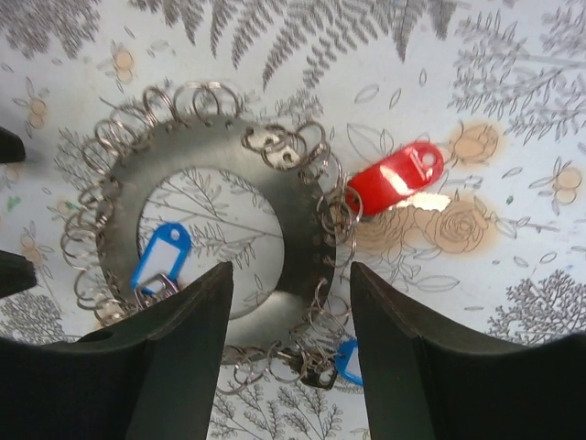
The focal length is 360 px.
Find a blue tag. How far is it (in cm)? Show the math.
Pixel: (166, 254)
Edges: (145, 251), (181, 268)
Apparent span = √((181 - 145)² + (268 - 251)²) = 40 px
Real span ≈ 2.3 cm
Distance = focal length · real span / apparent span = 360 · 2.3 / 40 = 20.7 cm
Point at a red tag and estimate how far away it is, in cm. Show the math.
Pixel: (409, 170)
Edges: (361, 197), (440, 153)
Apparent span = √((440 - 361)² + (197 - 153)²) = 90 px
Real span ≈ 4.2 cm
Distance = focal length · real span / apparent span = 360 · 4.2 / 90 = 16.8 cm
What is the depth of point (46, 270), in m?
0.224
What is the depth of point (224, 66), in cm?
18.1
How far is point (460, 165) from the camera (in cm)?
17.0
